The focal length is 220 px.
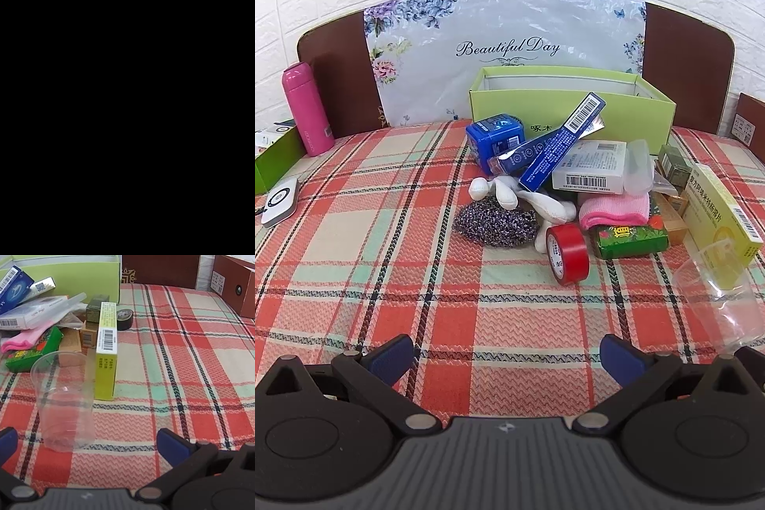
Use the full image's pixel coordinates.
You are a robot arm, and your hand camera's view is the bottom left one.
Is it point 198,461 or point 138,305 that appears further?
point 138,305

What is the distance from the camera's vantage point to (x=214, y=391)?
0.895 ft

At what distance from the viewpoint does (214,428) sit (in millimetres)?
230

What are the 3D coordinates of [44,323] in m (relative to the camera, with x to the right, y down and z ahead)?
(-0.108, -0.079, 0.265)

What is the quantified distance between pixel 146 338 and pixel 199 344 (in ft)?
0.303

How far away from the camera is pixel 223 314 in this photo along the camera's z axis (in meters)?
0.433

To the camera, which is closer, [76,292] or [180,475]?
[180,475]

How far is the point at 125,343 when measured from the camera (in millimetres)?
331

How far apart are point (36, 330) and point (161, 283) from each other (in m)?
0.403

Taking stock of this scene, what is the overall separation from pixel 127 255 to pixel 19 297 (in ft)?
1.047

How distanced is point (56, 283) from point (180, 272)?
0.333 m

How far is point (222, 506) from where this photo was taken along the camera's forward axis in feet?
0.165

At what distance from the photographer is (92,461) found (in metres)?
0.189

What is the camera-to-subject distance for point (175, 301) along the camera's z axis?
44.8cm

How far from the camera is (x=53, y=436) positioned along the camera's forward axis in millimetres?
180

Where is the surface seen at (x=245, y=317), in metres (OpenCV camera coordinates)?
(0.281, -0.145, 0.435)

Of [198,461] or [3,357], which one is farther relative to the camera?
[3,357]
